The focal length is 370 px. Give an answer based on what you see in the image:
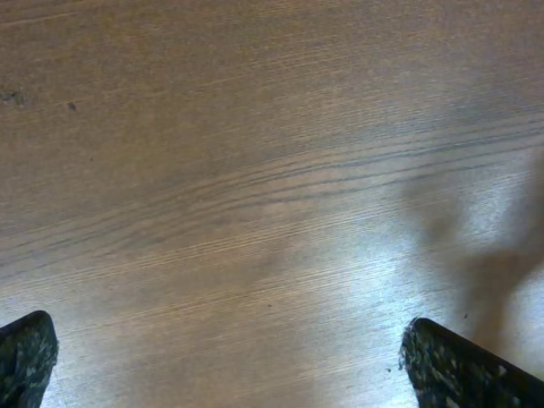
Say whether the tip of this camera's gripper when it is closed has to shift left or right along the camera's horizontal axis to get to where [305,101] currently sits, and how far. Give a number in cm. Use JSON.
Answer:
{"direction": "right", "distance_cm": 3.4}

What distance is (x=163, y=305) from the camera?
0.30 meters

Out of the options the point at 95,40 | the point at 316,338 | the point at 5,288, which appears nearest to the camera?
the point at 95,40

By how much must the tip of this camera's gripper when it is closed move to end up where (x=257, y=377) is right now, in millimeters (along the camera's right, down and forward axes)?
(-4, 126, 243)

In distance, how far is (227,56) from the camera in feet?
0.84

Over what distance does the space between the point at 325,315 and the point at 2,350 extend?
0.956 ft

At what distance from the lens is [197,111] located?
0.26 m

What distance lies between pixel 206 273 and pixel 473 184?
235 millimetres

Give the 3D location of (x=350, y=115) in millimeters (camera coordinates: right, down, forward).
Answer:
(59, -68, 285)

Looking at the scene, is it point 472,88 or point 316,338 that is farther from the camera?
point 316,338

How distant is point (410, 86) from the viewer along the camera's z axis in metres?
0.29

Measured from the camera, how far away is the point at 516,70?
301 millimetres

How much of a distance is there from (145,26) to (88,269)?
0.607ft

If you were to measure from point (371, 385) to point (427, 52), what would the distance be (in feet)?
0.99

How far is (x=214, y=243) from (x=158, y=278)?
55 millimetres

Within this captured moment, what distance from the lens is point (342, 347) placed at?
34.6 cm

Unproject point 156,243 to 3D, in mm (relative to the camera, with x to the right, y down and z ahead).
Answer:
(-91, 31, 283)

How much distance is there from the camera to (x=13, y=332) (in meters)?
0.07

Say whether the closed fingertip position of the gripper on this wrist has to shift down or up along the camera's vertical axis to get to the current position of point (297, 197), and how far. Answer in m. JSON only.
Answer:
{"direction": "up", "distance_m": 0.039}

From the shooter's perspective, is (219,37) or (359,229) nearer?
(219,37)

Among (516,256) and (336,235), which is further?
(516,256)

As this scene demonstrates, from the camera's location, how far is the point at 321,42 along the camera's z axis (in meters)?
0.27

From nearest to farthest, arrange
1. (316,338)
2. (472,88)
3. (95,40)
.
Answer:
1. (95,40)
2. (472,88)
3. (316,338)

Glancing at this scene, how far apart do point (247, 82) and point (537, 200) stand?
0.27 metres

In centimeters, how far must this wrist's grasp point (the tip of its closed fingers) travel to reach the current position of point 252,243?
20.5

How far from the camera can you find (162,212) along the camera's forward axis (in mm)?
277

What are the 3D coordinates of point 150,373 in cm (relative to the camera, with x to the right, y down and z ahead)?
(-10.8, 15.0, 31.5)
